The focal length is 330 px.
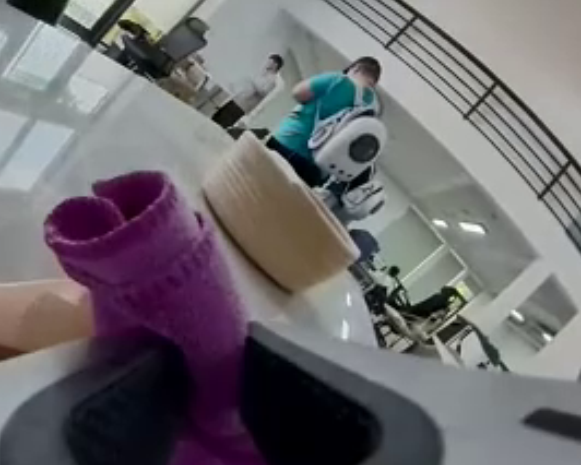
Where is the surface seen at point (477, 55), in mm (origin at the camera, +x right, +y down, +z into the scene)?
(2846, -2398, 4266)

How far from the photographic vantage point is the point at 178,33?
2.959 m

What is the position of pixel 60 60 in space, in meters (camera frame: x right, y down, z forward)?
(-0.265, -0.197, 0.287)

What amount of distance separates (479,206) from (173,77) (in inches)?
198.52

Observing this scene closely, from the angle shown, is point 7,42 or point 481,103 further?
point 481,103

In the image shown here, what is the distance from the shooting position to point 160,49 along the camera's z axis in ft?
9.353

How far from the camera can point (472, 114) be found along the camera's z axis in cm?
440.3

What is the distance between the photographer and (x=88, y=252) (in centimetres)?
8.1

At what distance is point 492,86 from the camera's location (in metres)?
4.290

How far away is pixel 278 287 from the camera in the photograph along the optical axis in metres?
0.402

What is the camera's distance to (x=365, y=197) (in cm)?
345.6

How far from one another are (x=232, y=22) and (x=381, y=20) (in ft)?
7.463

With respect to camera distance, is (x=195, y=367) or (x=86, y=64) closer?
(x=195, y=367)

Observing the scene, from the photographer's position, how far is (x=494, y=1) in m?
4.092

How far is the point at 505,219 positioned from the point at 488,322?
1.456m

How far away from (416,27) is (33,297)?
5587 mm

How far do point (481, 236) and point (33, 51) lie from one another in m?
6.951

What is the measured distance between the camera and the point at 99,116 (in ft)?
0.940

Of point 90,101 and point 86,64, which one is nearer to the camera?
point 90,101

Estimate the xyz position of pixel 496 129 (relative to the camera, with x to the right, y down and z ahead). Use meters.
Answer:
(2.975, -1.308, 4.374)

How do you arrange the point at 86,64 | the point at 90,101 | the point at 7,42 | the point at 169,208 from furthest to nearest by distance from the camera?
the point at 86,64 > the point at 90,101 > the point at 7,42 > the point at 169,208

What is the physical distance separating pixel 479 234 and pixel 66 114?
6.903 m

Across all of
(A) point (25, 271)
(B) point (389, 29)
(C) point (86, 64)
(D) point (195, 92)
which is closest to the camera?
(A) point (25, 271)
